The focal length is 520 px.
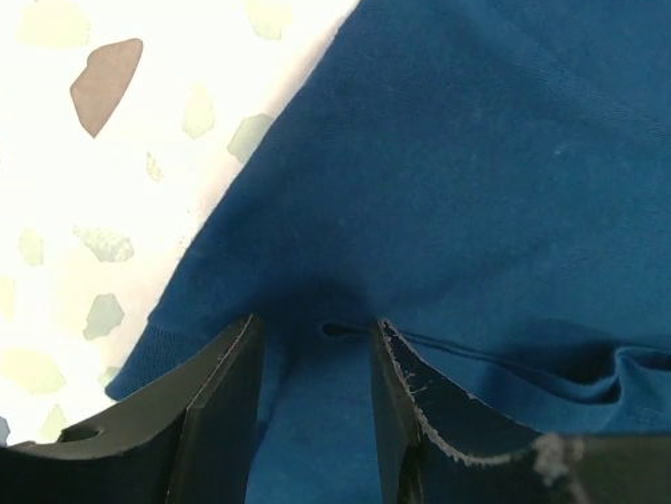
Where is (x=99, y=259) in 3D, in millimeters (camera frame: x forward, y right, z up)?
(147, -66, -2)

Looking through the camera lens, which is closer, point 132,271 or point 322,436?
point 132,271

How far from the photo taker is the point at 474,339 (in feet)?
0.539

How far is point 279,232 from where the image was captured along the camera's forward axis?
0.145 metres

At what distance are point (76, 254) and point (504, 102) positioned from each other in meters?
0.125

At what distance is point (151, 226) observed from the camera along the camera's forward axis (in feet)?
0.474

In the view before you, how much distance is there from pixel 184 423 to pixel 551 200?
0.118 metres

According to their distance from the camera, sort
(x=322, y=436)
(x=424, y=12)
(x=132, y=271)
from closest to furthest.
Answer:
1. (x=424, y=12)
2. (x=132, y=271)
3. (x=322, y=436)

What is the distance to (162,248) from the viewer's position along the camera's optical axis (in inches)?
5.80

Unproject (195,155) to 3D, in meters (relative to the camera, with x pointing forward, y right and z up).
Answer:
(0.139, -0.037, 0.026)

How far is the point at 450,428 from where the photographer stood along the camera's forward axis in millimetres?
74

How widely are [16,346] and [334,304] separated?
0.310 feet

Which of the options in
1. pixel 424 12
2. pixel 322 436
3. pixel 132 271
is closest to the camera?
pixel 424 12

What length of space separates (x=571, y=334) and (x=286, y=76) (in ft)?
0.392

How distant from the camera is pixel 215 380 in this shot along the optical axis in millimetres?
97

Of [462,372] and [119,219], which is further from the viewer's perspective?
[462,372]

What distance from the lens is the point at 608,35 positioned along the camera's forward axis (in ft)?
0.443

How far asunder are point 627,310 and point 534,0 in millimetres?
100

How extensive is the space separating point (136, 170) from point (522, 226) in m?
0.110

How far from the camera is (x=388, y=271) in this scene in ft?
0.501

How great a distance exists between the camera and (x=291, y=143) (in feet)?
0.444

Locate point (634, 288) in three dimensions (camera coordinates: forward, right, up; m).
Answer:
(0.163, 0.095, -0.012)

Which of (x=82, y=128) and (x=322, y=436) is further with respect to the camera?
(x=322, y=436)
